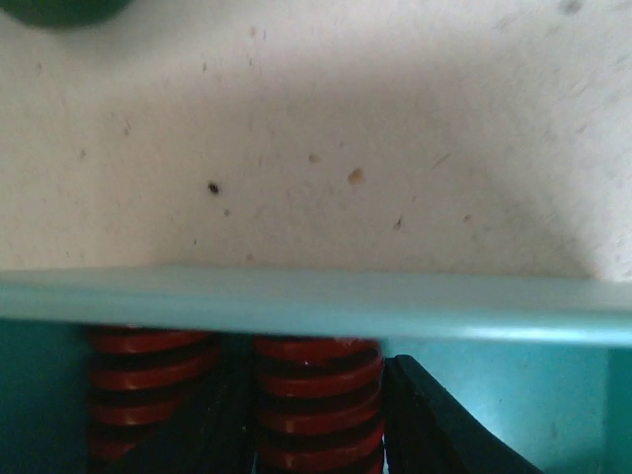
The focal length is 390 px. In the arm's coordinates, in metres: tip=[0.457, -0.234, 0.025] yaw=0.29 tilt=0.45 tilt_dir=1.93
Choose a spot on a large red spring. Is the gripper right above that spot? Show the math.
Large red spring: at (319, 417)
Going straight down, the gripper lands at: (325, 376)
Error right in the picture ~ 0.000 m
Error up in the picture ~ 0.000 m
Picture right, in the arm's axes = (cos(yaw), sin(yaw)) = (cos(0.29), sin(0.29)) = (0.958, 0.286)
Picture up, in the arm's axes = (-sin(yaw), cos(yaw)) = (-0.286, 0.958)
Move = error right * picture right + error up * picture up = 0.000 * (0.958, 0.286) + 0.000 * (-0.286, 0.958) = (0.000, 0.000) m
Goal = tip + move = (0.457, -0.234) + (0.000, 0.000) = (0.457, -0.234) m
Length of the move = sqrt(0.000**2 + 0.000**2) = 0.000 m
Lined up (within 0.02 m)? 0.000 < 0.02, so yes
